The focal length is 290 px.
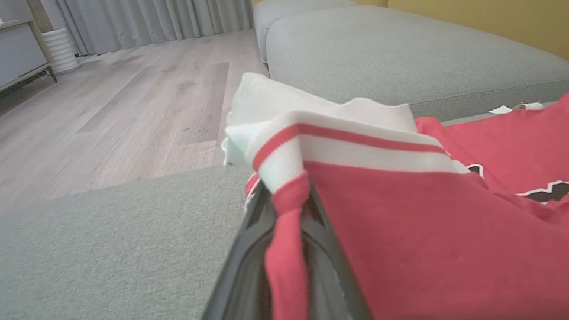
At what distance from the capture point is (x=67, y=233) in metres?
0.260

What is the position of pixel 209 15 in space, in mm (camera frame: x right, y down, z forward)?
(-831, -1606, 3185)

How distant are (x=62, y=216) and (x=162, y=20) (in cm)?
345.5

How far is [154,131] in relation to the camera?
4.251 feet

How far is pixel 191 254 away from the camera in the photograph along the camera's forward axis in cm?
21.2

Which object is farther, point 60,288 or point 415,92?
point 415,92

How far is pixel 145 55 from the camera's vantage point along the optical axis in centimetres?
278.9

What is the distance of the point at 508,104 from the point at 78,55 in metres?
3.999

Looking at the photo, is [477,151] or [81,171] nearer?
[477,151]

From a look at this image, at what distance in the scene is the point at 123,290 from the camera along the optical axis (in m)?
0.193

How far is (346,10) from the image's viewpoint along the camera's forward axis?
3.840 ft

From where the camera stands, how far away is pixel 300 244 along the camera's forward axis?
74mm

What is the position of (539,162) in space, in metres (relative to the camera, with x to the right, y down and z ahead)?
(0.216, 0.002, 0.238)

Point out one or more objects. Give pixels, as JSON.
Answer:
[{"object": "white sleeve", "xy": [290, 123]}]

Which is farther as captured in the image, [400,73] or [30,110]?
[30,110]

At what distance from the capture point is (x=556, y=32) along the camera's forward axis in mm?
602

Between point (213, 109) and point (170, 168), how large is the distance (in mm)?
496

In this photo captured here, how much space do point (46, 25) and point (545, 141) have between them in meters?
3.416
